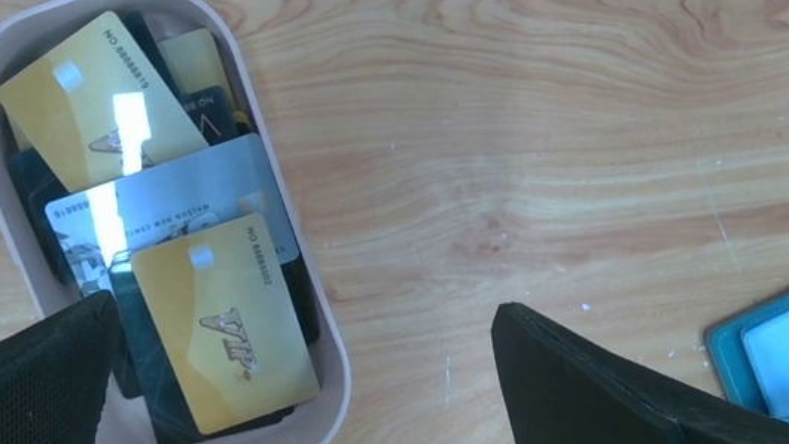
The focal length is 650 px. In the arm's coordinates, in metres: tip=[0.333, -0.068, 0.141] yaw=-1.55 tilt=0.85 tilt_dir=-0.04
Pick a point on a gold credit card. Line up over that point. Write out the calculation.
Gold credit card: pixel (207, 276)
Where the gripper would land: (290, 264)
Offset right in the image: about -0.032 m
Offset up in the image: about -0.004 m
Image right, in the arm's axes = (cos(yaw), sin(yaw)) = (cos(-1.55), sin(-1.55)) = (0.021, -1.000)
Image up, in the arm's axes = (-sin(yaw), cos(yaw)) = (1.000, 0.021)
Move = offset right * image right + offset up * image up = -0.032 * (0.021, -1.000) + (-0.004) * (1.000, 0.021) = (-0.005, 0.032) m
Target = tip + move = (0.333, -0.068) + (-0.005, 0.032) = (0.328, -0.036) m
Distance to move = sqrt((-0.005)^2 + 0.032^2) = 0.032 m
Lined up before the move (within 0.02 m)? 0.032 >= 0.02, so no
